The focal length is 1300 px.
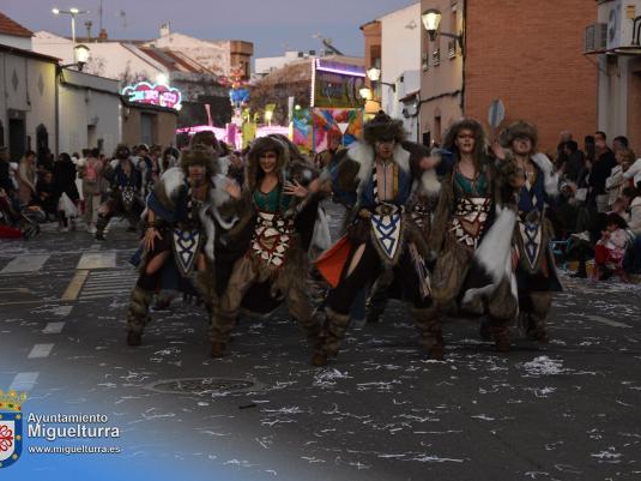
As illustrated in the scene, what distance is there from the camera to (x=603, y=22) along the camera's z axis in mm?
24352

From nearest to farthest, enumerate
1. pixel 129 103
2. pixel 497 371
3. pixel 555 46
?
pixel 497 371
pixel 555 46
pixel 129 103

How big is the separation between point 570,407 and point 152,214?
4.05 metres

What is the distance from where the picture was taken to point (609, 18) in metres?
23.4

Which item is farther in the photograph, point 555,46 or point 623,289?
point 555,46

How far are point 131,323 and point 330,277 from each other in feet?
5.67

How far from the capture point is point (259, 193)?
9.41 meters

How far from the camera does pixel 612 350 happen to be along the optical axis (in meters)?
9.57

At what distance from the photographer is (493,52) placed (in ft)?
113

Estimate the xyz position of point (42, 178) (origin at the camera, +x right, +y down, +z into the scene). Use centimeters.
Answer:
(-579, -130, 2698)

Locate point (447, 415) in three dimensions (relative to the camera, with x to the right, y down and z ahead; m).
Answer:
(0.70, 0.97, 7.15)

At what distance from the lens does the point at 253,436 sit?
6.66 metres

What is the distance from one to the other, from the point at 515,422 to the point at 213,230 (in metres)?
3.47

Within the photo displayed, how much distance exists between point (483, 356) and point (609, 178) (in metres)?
9.40

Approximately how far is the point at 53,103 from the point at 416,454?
33.1 metres

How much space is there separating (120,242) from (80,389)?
13.8m

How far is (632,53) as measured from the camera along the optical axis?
73.5ft

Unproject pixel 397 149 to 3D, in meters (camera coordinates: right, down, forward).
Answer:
(0.55, -0.65, 9.21)

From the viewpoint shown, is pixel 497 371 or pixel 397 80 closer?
pixel 497 371

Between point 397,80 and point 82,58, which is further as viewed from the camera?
point 397,80

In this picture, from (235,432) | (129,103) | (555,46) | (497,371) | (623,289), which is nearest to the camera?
(235,432)

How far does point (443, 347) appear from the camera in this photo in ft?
30.6

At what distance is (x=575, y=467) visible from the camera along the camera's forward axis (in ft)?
19.7
